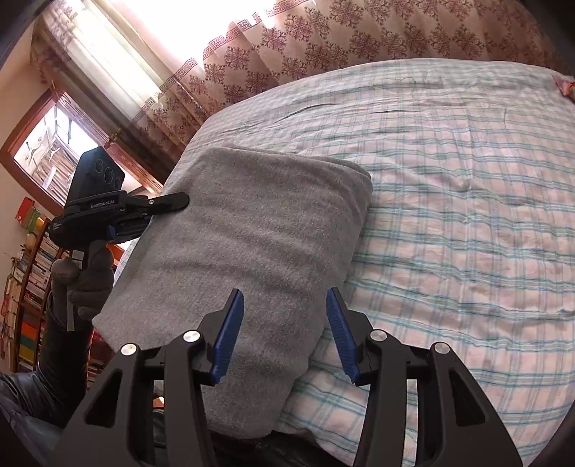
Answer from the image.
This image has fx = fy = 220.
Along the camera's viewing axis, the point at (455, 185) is 209 millimeters out.
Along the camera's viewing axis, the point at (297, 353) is 162 millimeters out.
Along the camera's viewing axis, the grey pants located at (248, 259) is 177 millimeters out.
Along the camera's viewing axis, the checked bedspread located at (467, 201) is 193 millimeters out.
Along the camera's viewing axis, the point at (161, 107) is 1018 millimeters out.
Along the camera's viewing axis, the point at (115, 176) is 227 millimeters out.
